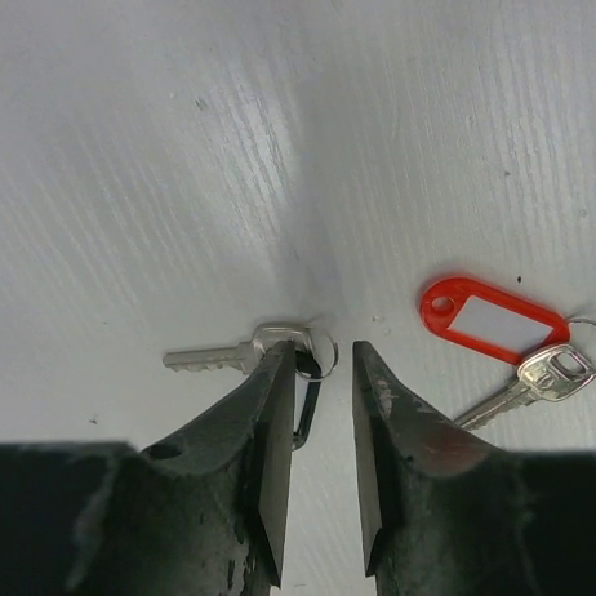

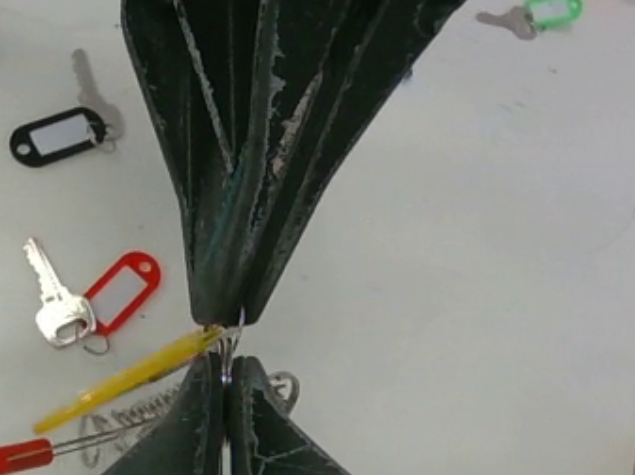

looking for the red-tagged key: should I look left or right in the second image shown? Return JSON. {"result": "left"}
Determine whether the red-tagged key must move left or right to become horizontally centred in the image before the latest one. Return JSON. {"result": "left"}
